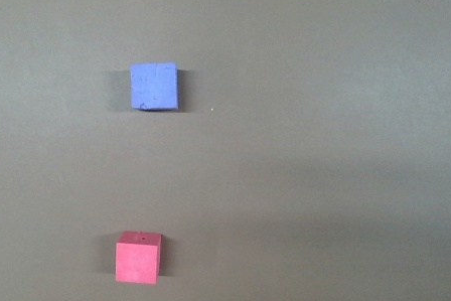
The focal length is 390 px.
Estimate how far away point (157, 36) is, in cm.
56.9
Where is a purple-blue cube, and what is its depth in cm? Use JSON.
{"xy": [154, 81], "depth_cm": 52.2}
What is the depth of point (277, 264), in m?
0.614
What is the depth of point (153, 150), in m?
0.597
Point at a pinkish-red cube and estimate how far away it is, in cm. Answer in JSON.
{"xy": [137, 247], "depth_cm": 56.1}
